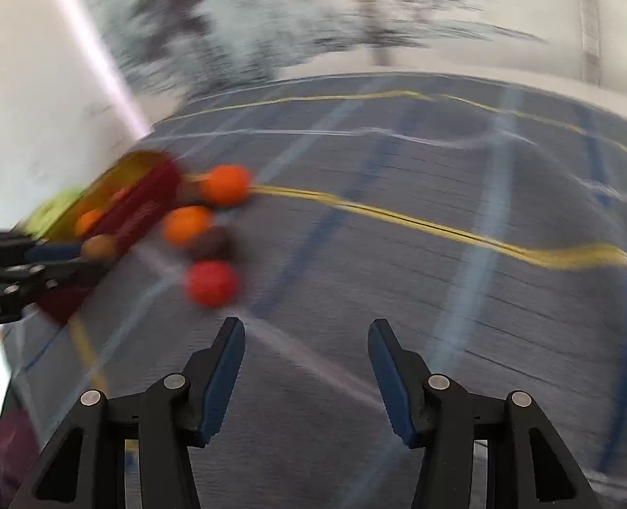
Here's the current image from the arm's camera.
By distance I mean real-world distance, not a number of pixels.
pixel (220, 300) / pixel (456, 220) distance: 158mm
pixel (384, 391) / pixel (146, 182) distance: 292mm
pixel (96, 353) / pixel (374, 17) distance: 748mm
pixel (96, 353) z-depth: 186mm
